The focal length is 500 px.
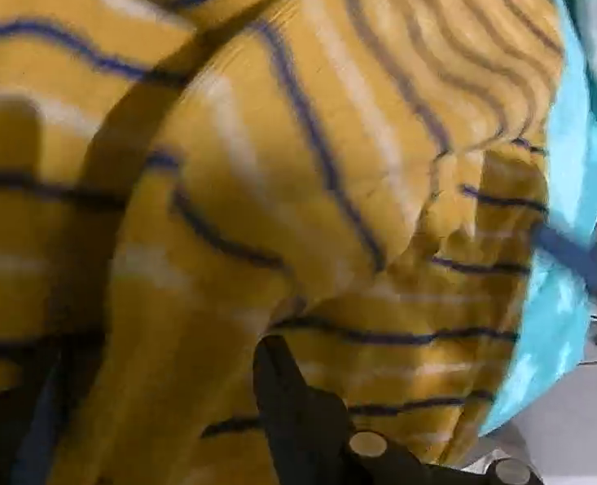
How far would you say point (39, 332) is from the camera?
0.105m

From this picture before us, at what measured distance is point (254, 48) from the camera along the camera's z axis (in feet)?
0.370

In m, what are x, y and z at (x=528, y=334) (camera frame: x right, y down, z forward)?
(0.172, 0.066, 0.336)

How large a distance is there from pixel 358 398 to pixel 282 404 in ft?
0.288

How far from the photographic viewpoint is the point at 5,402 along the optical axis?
78 mm

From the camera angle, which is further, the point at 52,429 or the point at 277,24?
the point at 277,24

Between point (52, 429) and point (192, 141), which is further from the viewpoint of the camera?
point (192, 141)

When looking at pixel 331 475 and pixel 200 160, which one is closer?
pixel 331 475

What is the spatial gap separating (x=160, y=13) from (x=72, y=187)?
50 mm

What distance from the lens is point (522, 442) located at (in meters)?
1.083

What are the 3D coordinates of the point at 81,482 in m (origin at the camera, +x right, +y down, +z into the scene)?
(-0.051, 0.062, 0.108)

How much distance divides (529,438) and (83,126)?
49.74 inches

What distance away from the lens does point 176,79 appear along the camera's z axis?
119mm

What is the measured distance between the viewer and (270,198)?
0.407 feet

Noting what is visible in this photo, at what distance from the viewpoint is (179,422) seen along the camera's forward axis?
0.386 ft

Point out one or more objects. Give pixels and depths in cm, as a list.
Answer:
- mustard striped garment (133,93): 11.3 cm

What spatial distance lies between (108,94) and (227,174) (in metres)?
0.034

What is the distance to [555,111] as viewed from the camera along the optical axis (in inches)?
13.00
